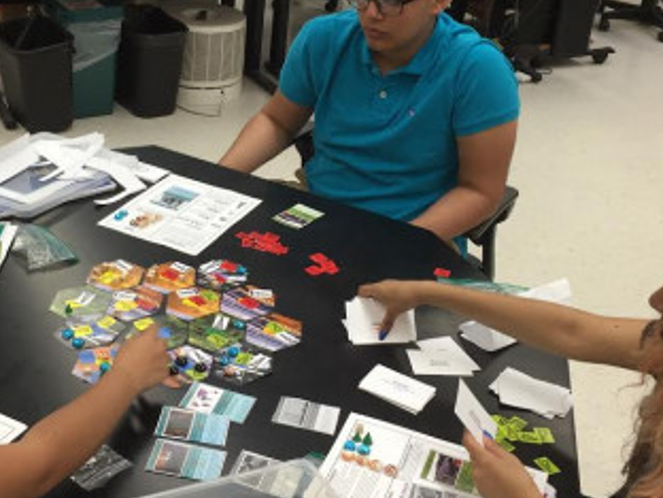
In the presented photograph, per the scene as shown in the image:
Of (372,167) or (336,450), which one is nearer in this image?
(336,450)

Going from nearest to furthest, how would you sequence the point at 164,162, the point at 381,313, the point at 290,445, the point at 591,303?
the point at 290,445
the point at 381,313
the point at 164,162
the point at 591,303

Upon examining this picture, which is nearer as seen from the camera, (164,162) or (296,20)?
(164,162)

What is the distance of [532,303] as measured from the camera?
66.0 inches

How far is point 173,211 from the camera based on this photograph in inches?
77.1

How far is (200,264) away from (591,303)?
1841 mm

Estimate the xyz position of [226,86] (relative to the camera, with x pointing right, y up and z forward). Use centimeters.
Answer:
(-46, 71, 438)

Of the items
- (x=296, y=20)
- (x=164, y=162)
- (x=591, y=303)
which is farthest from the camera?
(x=296, y=20)

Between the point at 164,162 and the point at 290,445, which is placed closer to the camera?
the point at 290,445

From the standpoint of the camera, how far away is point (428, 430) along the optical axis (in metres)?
1.49

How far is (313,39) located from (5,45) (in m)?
1.93

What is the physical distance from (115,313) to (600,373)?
1.75 meters

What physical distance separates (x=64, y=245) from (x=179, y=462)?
605 millimetres

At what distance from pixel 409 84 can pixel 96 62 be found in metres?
2.15

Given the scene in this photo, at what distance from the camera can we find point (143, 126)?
4.16 m

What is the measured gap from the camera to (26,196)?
1.93 metres

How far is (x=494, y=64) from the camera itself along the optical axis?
222cm

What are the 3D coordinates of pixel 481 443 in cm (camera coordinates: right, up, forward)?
(20, -26, 139)

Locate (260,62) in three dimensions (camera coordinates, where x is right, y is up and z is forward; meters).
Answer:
(-0.34, 0.89, 4.80)

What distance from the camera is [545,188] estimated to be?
401 centimetres

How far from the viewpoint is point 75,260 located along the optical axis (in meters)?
1.76

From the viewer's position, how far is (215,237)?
1.88m

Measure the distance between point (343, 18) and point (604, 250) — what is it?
1646 millimetres
